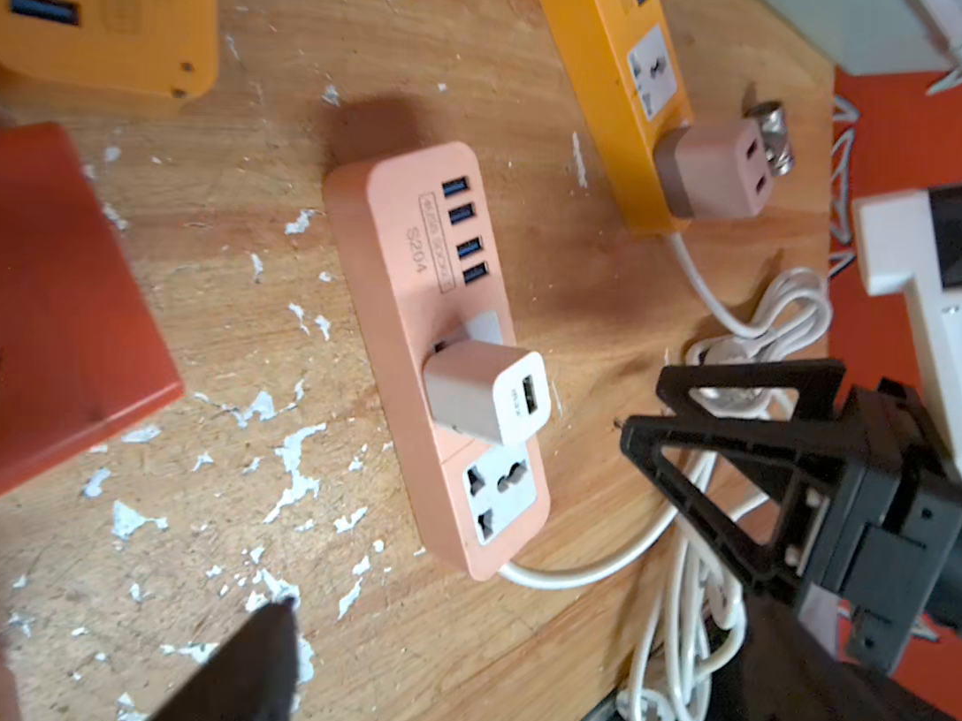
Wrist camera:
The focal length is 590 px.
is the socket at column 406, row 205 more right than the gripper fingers No.
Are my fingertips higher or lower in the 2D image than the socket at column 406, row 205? The fingertips are lower in the 2D image.
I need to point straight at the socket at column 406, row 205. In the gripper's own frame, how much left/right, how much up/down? Move 1.4 inches left and 0.8 inches up.
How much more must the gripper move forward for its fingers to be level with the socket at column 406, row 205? About 5.2 inches along the axis.
